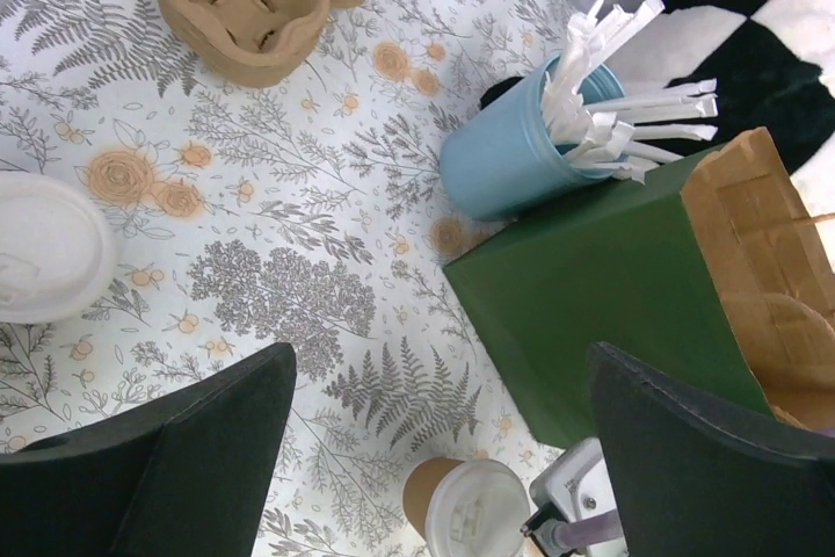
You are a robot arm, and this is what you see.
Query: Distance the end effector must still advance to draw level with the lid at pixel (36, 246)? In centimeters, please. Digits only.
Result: 13.5
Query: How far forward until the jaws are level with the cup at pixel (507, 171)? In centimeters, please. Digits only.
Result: 26.4
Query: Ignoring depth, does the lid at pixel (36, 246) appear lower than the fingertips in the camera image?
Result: no
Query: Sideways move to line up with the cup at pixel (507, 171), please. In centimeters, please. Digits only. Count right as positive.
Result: +5.0
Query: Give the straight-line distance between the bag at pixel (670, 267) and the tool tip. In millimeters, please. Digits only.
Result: 186
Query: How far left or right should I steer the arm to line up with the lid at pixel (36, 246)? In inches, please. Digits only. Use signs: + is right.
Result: -10.2
